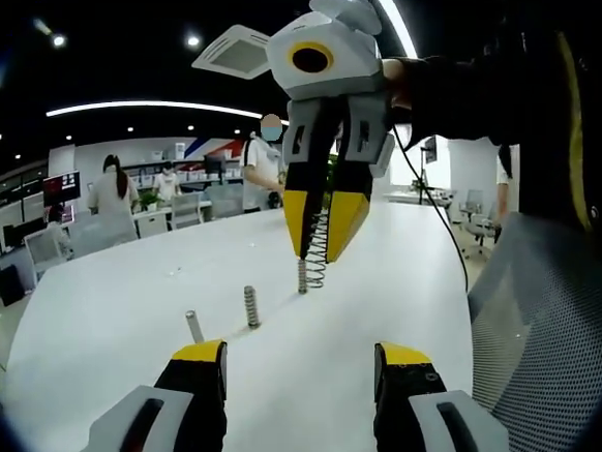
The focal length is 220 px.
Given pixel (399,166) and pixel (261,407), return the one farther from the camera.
Pixel (399,166).
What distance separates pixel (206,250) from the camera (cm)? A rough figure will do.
63 cm.
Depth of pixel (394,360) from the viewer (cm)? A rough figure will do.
8 cm.
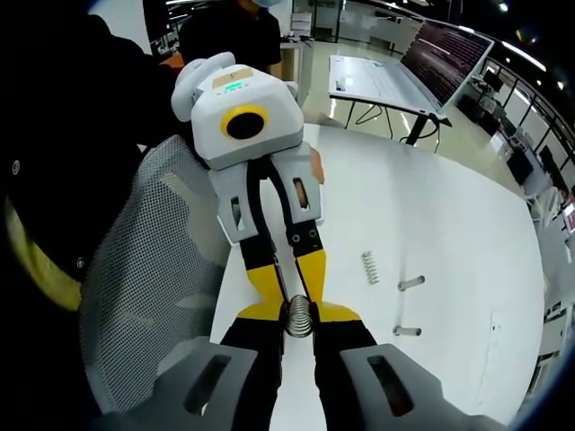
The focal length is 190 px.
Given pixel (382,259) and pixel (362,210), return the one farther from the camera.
Pixel (362,210).
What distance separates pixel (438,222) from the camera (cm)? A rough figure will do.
32 cm.
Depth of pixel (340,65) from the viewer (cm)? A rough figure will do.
39 cm.
